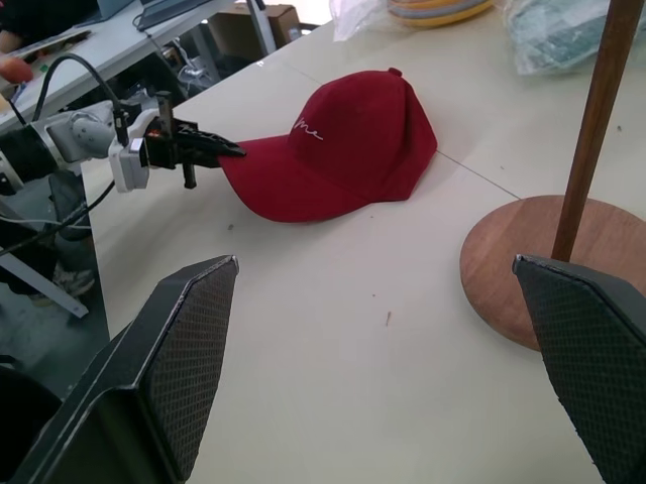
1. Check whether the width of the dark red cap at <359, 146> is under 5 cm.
no
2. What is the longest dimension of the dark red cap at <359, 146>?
~21.0 cm
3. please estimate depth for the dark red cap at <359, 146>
~40.1 cm
